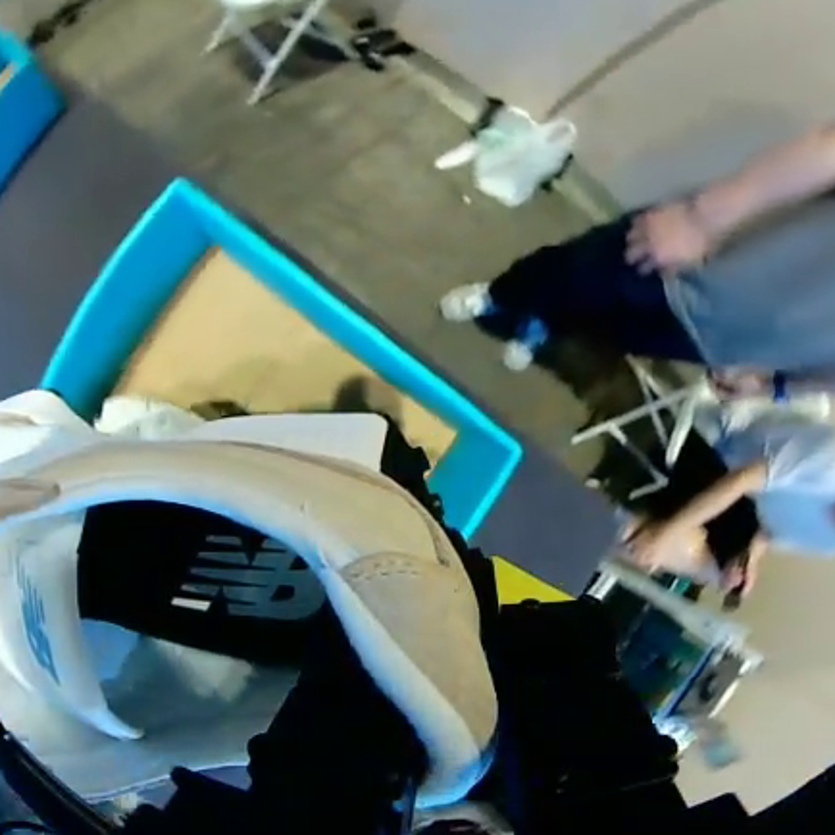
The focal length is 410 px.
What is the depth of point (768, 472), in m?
0.79
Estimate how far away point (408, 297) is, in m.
1.22
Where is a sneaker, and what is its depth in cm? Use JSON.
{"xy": [468, 303], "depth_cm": 121.0}
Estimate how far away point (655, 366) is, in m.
1.66
